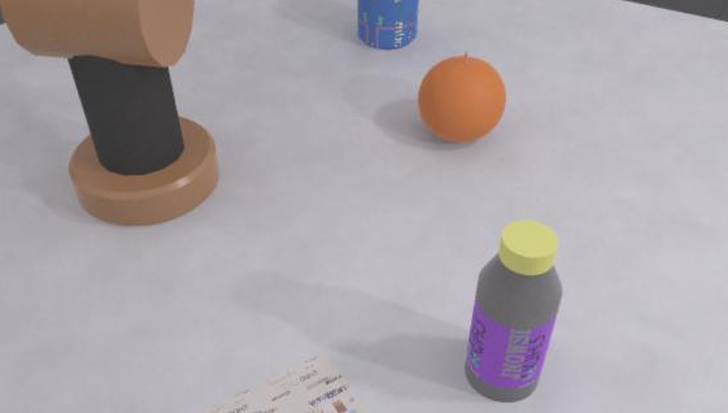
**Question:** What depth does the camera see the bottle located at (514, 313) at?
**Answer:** 38.5 centimetres

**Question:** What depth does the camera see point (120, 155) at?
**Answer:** 54.5 centimetres

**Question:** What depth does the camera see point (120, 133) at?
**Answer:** 53.2 centimetres

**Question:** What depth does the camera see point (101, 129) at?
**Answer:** 53.4 centimetres

